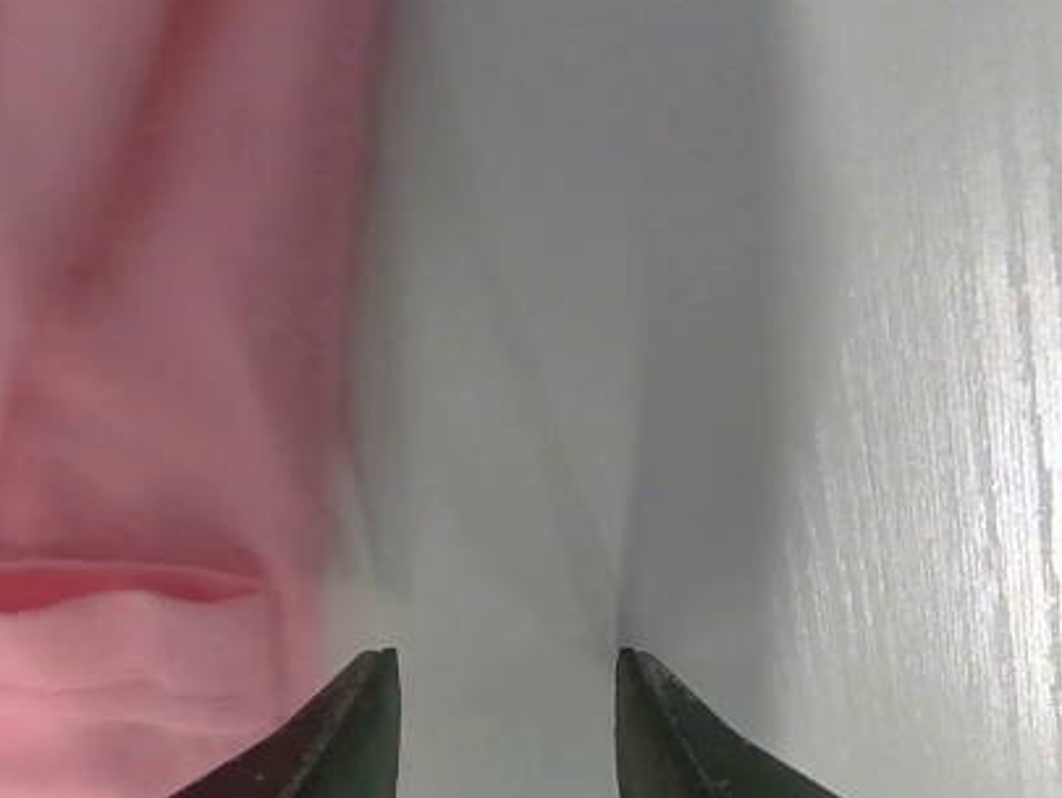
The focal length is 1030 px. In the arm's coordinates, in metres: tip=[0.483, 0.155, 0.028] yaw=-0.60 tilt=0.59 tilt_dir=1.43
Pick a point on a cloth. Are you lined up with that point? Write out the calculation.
Cloth: at (14, 179)
Where the gripper would land: (525, 619)
Error right in the picture ~ -0.070 m
Error up in the picture ~ 0.065 m
Picture right, in the arm's axes = (cos(yaw), sin(yaw)) = (cos(-0.60), sin(-0.60)) = (0.825, -0.565)
Picture up, in the arm's axes = (-sin(yaw), cos(yaw)) = (0.565, 0.825)
Move = error right * picture right + error up * picture up = -0.070 * (0.825, -0.565) + 0.065 * (0.565, 0.825) = (-0.021, 0.093) m
Target = tip + move = (0.483, 0.155) + (-0.021, 0.093) = (0.462, 0.248) m
Distance to move = sqrt((-0.021)**2 + 0.093**2) = 0.095 m
Lined up (within 0.02 m)? 0.095 >= 0.02, so no
